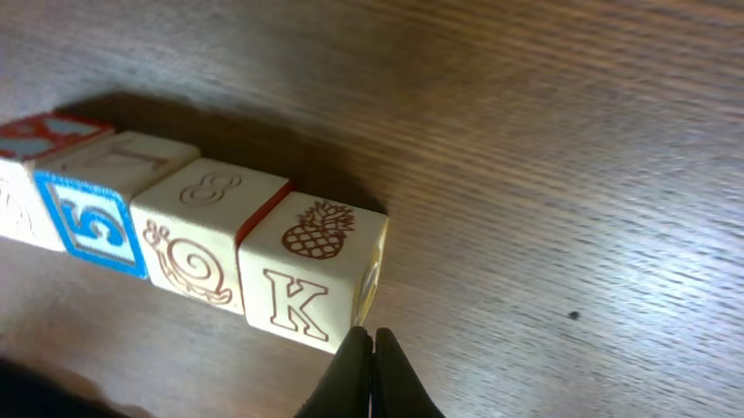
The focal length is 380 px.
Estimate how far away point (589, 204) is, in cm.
9.3
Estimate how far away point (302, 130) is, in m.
0.11
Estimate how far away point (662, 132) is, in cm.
8.1
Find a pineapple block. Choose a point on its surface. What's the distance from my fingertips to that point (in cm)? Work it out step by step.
Where the fingertips would meet: at (367, 346), depth ≈ 9.5 cm
Pineapple block: at (310, 250), depth ≈ 9.2 cm
Ahead = object depth - fingertip depth = 9.2 - 9.5 = -0.3 cm
Right of the fingertips ≈ -1.4 cm
Down from the fingertips ≈ -2.4 cm
Distance = sqrt(ahead^2 + right^2 + down^2) = sqrt((-0.3)^2 + (-1.4)^2 + (-2.4)^2) = 2.8 cm
